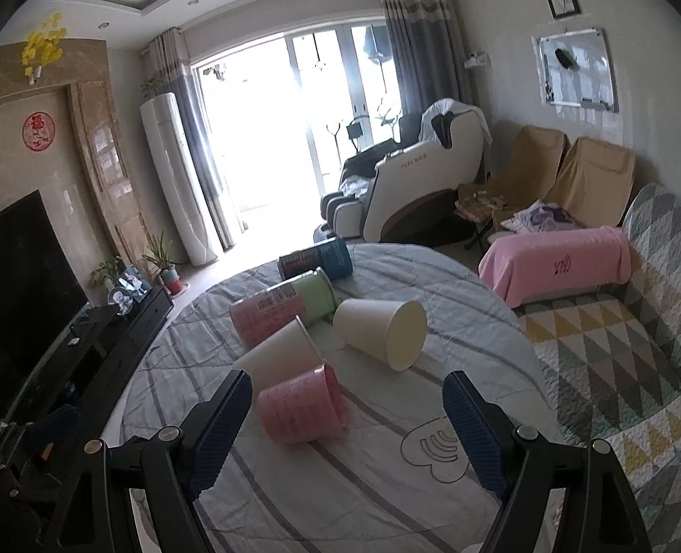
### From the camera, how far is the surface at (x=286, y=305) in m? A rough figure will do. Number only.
0.4

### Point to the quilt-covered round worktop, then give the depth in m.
(x=351, y=505), 0.2 metres

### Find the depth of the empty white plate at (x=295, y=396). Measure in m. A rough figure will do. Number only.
Not visible

